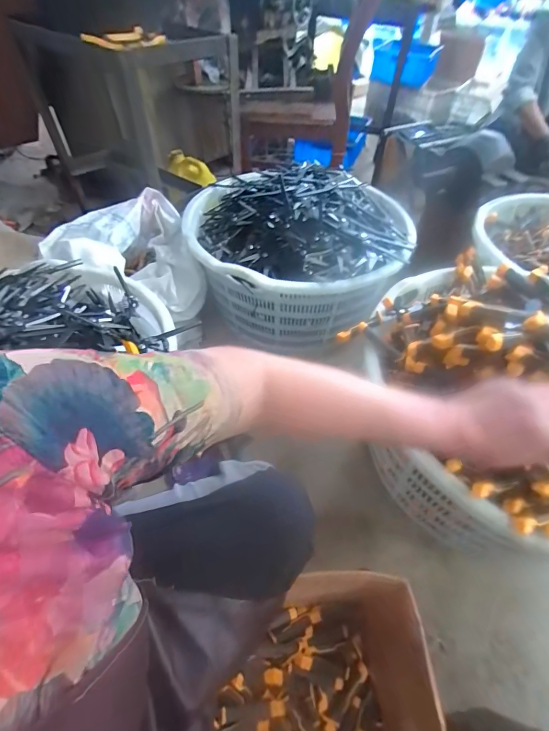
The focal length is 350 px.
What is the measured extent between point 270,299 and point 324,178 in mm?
392

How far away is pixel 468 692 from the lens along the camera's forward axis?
57.1 centimetres

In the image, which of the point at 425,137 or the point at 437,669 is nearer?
the point at 437,669

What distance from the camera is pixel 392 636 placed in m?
0.51

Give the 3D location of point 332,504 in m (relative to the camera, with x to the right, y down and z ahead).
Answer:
(0.129, 0.307, 0.755)

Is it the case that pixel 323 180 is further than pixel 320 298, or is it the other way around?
pixel 323 180

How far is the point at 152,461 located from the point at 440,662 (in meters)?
0.70

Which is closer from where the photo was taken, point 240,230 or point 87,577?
point 87,577

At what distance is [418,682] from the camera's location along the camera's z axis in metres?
0.45

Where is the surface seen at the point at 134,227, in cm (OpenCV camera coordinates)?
(-37.6, -36.9, 97.4)

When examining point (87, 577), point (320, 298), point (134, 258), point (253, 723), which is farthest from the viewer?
point (134, 258)

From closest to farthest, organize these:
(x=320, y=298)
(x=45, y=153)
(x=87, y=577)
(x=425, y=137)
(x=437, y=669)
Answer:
(x=87, y=577) → (x=437, y=669) → (x=320, y=298) → (x=425, y=137) → (x=45, y=153)

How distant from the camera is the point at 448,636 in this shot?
24.73 inches

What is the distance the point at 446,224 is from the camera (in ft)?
4.53

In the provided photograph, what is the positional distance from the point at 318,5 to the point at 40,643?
2.67 m

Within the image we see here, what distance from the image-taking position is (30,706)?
0.19m

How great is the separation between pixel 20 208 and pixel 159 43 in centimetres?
110.8

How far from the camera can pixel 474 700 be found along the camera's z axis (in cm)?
56.3

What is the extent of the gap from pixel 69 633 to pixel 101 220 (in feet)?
3.15

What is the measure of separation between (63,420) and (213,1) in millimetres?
1802

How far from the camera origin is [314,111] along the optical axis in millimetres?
1354

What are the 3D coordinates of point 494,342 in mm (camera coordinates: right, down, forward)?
(275, -28, 433)

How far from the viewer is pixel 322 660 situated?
1.839ft
